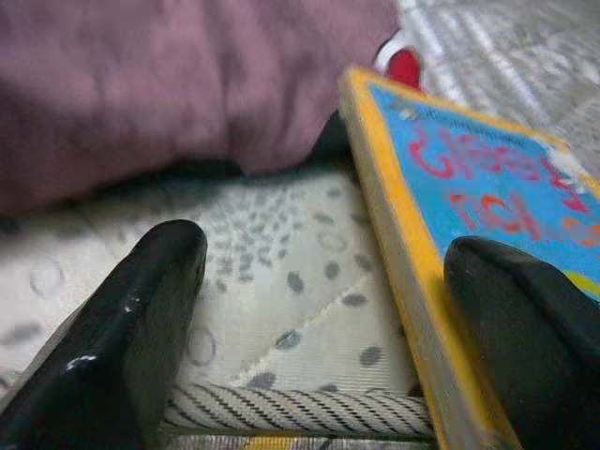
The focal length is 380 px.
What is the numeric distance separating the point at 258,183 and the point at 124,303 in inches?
3.73

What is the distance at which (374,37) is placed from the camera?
0.700 feet

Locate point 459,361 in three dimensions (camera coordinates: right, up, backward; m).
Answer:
(0.039, -0.034, -0.094)

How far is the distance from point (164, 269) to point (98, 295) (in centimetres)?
1.3

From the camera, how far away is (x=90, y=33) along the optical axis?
97 millimetres

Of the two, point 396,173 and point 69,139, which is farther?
point 396,173

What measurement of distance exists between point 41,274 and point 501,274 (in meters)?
0.114

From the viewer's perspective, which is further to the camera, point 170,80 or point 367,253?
point 367,253

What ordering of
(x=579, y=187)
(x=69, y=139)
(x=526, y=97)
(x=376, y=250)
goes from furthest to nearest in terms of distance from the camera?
(x=526, y=97) → (x=579, y=187) → (x=376, y=250) → (x=69, y=139)

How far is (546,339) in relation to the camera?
0.062 meters

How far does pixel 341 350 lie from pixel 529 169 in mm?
149

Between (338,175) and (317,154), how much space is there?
13mm

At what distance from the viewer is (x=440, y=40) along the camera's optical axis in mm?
334

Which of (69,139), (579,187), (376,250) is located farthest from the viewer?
(579,187)

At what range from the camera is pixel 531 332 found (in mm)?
66

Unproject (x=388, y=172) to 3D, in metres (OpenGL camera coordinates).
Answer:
(0.033, 0.020, -0.148)

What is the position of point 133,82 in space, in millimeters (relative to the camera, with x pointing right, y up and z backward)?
(-46, 38, -103)

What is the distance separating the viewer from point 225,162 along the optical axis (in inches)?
5.66

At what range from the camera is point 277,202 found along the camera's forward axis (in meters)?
0.148

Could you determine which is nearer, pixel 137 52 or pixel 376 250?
pixel 137 52

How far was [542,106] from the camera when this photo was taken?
0.294 meters

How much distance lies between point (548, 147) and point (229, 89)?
202 millimetres

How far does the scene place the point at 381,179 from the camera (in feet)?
0.475
